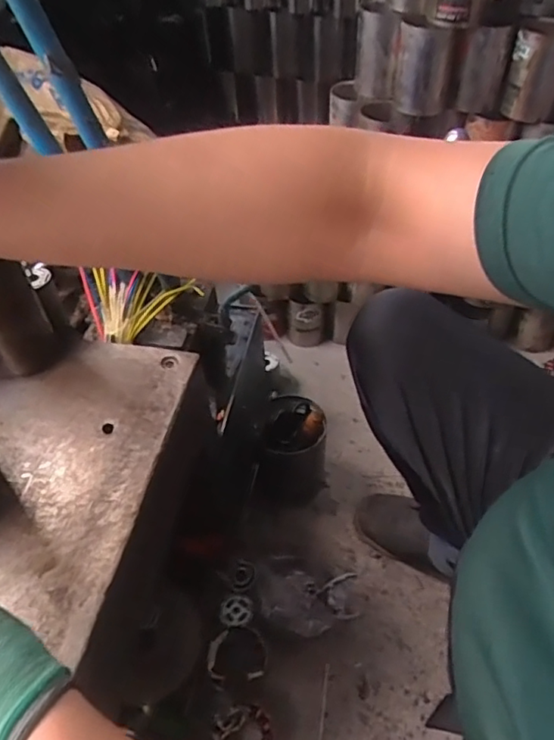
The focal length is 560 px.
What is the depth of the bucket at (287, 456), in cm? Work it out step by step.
Opposite edges: (295, 395), (286, 504)
Actual span ≈ 19.3 cm
Span in pixels = √((295 - 286)² + (504 - 395)²) = 109 px
Distance from the camera = focal length · actual span / span in pixels = 560 · 19.3 / 109 = 99.2 cm
